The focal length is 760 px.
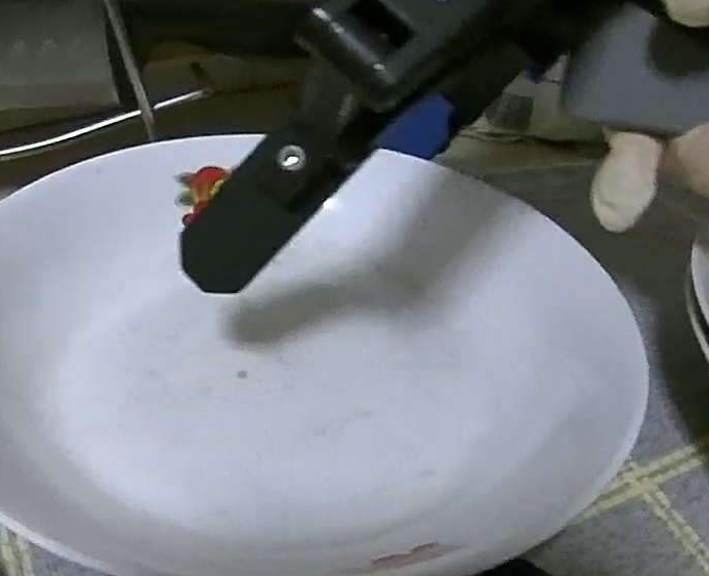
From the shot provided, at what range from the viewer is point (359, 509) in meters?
0.161

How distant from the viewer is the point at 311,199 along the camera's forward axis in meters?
0.151

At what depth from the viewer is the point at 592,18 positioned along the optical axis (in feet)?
0.569

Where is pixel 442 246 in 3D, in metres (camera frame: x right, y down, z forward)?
(0.027, -0.013, 0.232)

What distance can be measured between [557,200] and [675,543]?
0.571 feet

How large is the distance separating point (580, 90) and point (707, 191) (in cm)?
4.1

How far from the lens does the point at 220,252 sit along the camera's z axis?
0.521 ft

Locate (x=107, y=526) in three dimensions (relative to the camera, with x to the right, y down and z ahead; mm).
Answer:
(-48, 46, 138)

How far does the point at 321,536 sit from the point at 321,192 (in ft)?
0.230

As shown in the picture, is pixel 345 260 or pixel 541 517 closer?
pixel 541 517

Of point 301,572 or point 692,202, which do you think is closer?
point 301,572

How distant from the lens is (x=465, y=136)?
364 mm

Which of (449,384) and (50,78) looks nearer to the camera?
(449,384)

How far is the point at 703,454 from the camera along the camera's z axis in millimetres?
193

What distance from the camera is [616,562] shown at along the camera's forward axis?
159 millimetres

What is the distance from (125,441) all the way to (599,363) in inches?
4.44

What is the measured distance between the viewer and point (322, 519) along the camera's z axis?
15.7cm
